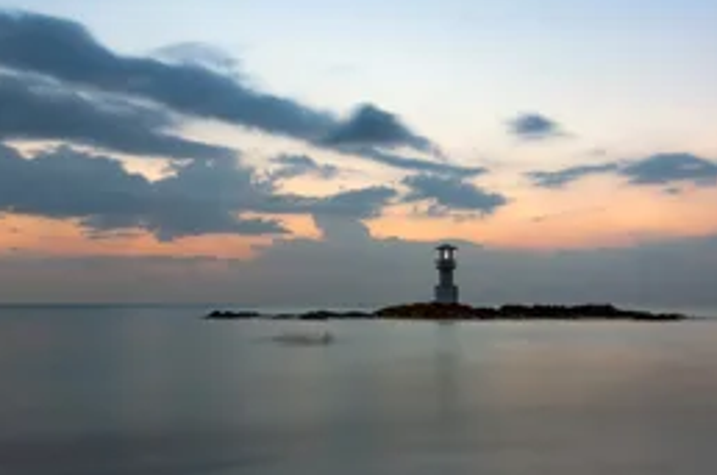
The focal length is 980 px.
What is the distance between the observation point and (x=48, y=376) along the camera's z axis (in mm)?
40429

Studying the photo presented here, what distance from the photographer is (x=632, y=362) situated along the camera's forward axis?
47850 mm

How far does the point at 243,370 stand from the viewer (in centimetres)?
4316

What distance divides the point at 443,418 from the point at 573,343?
152 ft

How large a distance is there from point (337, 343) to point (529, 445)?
49.4m

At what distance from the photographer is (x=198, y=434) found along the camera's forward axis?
2248 cm

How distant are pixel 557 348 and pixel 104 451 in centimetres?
4570

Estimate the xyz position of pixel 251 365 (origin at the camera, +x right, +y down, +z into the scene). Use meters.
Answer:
(-5.05, 6.16, 46.67)

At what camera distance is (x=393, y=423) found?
2433cm

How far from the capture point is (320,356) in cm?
5252

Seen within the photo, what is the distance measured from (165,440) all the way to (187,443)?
70 cm

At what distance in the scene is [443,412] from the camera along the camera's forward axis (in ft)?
87.2

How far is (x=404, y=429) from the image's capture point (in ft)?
76.3

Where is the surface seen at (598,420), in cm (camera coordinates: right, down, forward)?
(611, 467, 2426)

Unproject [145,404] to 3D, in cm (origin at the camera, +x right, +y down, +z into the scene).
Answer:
(-633, 504, 2939)

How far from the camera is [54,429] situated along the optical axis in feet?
76.6
